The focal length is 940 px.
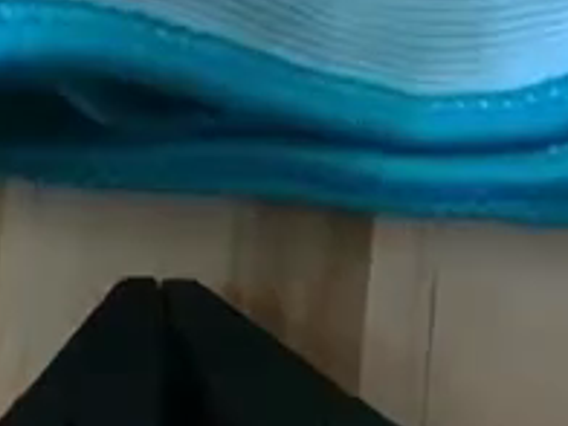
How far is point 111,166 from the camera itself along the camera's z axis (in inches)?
3.64

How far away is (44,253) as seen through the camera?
98 millimetres

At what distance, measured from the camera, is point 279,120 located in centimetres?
9.3

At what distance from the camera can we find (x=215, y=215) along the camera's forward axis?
10.1 cm

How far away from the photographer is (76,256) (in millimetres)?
99

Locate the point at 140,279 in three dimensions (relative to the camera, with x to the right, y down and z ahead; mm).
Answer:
(-16, 7, 102)

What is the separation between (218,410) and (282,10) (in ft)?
0.130

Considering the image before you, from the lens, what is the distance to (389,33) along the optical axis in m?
0.098

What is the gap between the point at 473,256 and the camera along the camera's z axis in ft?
0.355

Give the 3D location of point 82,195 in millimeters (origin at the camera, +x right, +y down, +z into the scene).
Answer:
(-22, -2, 99)

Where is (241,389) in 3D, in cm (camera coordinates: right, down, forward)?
(-0.4, 1.4, 7.8)

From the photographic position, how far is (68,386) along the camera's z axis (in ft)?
0.245

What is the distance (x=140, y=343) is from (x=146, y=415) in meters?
0.015

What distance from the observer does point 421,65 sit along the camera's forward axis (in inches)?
3.87

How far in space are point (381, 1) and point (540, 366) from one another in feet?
0.143

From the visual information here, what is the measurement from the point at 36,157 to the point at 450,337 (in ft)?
0.160
